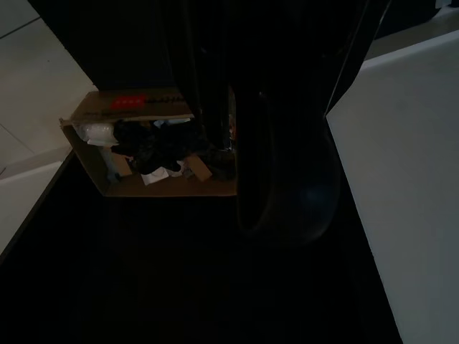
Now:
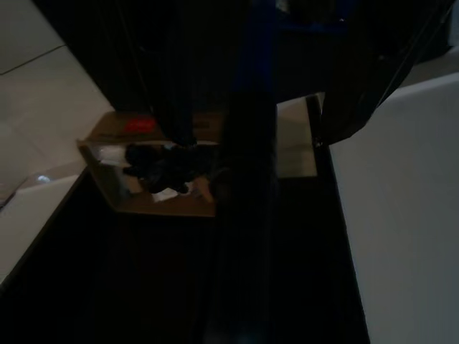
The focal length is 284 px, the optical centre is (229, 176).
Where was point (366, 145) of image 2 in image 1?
[361, 106]
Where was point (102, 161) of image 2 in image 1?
[88, 142]
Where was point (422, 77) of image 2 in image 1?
[410, 41]
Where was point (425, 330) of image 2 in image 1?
[442, 265]
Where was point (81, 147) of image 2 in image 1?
[65, 128]
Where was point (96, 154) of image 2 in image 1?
[82, 134]
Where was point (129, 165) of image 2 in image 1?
[118, 143]
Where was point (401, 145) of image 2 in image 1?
[397, 103]
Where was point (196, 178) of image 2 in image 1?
[187, 156]
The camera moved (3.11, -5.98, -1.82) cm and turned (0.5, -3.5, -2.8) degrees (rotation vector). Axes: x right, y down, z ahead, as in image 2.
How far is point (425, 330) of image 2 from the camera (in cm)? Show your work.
In image 1: (442, 265)
Lens distortion: small
Without the rotation = (442, 265) rotated by (-0.5, 3.5, 2.8) degrees = (466, 284)
Shift in y = 284 - 330 = -46 px
Pixels from centre = 284 - 176 = 108 px
Depth = (focal length * move down - pixels from centre * move ahead) / shift = (284 * (-5.98) - 108 * (-1.82)) / (-46) = (-1698.32 - (-196.56)) / (-46) = -1501.76 / (-46) = 32.6 cm
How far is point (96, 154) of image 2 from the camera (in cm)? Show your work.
In image 1: (82, 134)
Lens distortion: small
Without the rotation = (82, 134) rotated by (-0.5, 3.5, 2.8) degrees = (106, 131)
Shift in y = 131 - 154 = -23 px
Pixels from centre = 131 - 176 = -45 px
Depth = (focal length * move down - pixels from centre * move ahead) / shift = (284 * (-5.98) - (-45) * (-1.82)) / (-23) = (-1698.32 - 81.9) / (-23) = -1780.22 / (-23) = 77.4 cm
